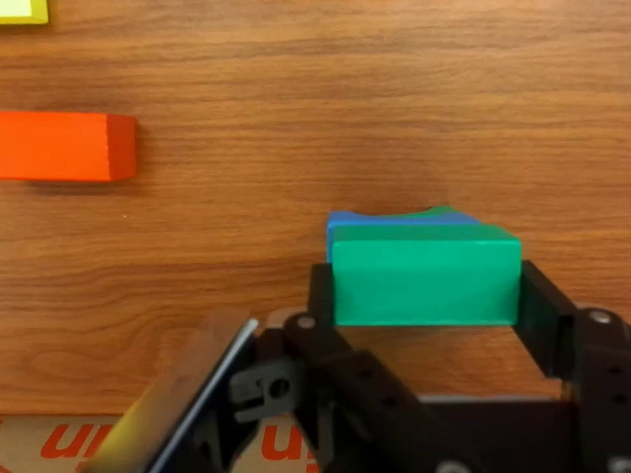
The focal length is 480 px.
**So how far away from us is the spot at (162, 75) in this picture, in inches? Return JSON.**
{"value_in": 9.6}

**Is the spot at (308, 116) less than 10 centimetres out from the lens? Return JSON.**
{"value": false}

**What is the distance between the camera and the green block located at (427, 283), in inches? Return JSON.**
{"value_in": 6.2}

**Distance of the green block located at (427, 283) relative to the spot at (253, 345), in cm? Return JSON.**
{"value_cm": 6.7}

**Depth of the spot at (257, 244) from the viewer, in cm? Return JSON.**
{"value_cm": 25.6}

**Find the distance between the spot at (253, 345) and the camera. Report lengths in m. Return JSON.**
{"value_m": 0.117}

